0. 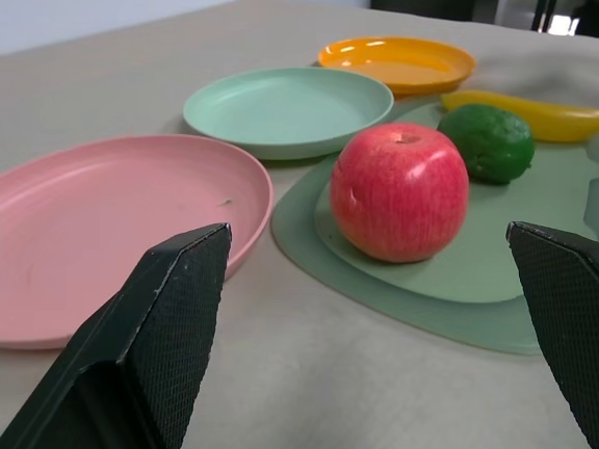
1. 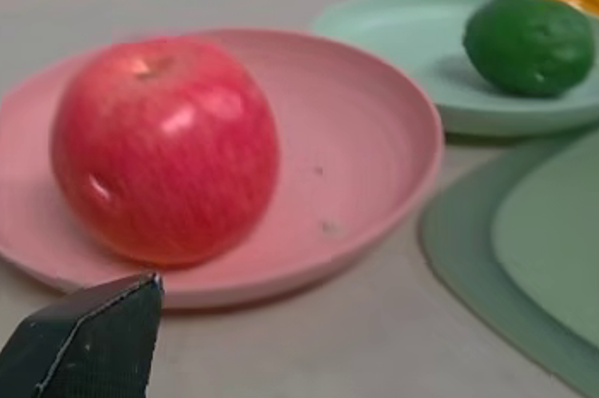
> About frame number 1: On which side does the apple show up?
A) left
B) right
A
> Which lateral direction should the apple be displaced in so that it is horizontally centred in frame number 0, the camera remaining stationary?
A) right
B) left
B
